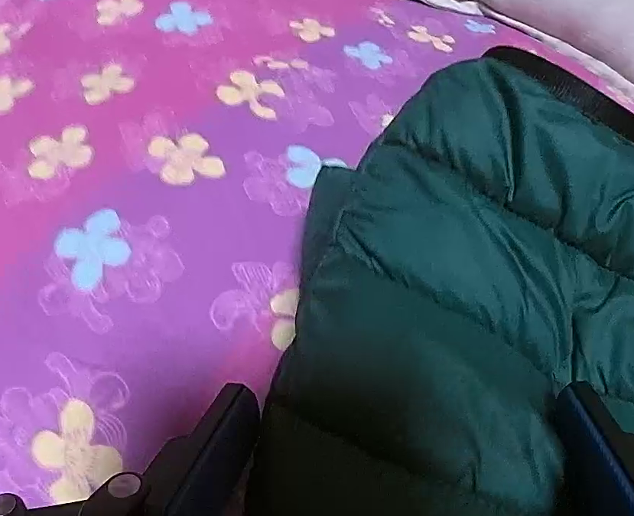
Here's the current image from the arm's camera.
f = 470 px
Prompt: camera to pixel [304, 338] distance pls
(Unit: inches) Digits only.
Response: 4.5

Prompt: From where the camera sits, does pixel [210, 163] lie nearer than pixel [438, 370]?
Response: No

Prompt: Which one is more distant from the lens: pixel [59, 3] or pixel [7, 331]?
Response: pixel [59, 3]

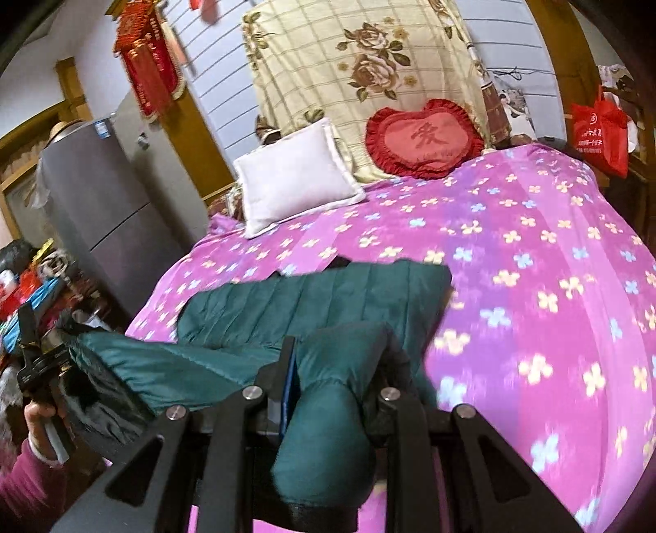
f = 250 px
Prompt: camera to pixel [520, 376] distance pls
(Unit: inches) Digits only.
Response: 7.4

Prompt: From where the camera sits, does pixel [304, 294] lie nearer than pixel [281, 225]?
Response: Yes

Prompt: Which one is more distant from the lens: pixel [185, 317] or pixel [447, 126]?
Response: pixel [447, 126]

